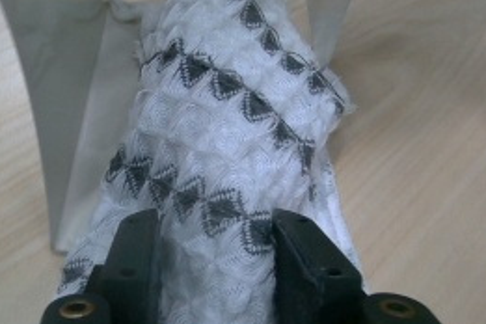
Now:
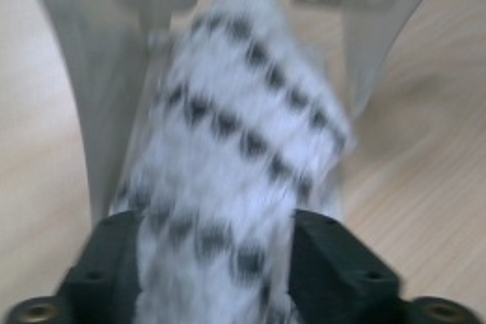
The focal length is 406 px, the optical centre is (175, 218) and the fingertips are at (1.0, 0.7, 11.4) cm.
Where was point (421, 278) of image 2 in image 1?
[394, 232]
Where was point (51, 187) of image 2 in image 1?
out of view
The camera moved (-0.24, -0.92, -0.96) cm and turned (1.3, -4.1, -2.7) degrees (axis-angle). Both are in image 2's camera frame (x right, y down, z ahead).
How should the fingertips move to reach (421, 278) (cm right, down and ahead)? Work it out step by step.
Same point in image 1: (394, 232)
Lens distortion: small
Corrected for the turn = (394, 232) rotated by (-1.3, 4.1, 2.7) degrees = (432, 253)
Shift in y = 253 - 278 = -25 px
Pixels from centre = 253 - 218 = 35 px
Depth = (focal length * move down - pixels from centre * move ahead) / shift = (406 * (-0.92) - 35 * (-0.96)) / (-25) = (-373.52 - (-33.6)) / (-25) = -339.92 / (-25) = 13.6 cm
Right of the camera = (x - centre x) * depth / focal length = (421 - 175) * 13.6 / 406 = 8.2 cm
Down from the camera = (y - centre y) * depth / focal length = (278 - 218) * 13.6 / 406 = 2.0 cm
Offset = (right, down, depth) - fingertips = (8.2, 2.0, 13.6) - (1.0, 0.7, 11.4) = (7.2, 1.3, 2.2) cm
Is that point where the fingertips would close? no
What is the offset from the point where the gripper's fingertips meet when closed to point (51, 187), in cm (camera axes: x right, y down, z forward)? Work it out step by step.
Same point in image 1: out of view, so can't triangulate
Estimated depth ≈ 15.9 cm
Right of the camera = (x - centre x) * depth / focal length = (51 - 175) * 15.9 / 406 = -4.9 cm
Down from the camera = (y - centre y) * depth / focal length = (187 - 218) * 15.9 / 406 = -1.2 cm
Offset = (right, down, depth) - fingertips = (-4.9, -1.2, 15.9) - (1.0, 0.7, 11.4) = (-5.9, -1.9, 4.5) cm
Is that point where the fingertips would close? no
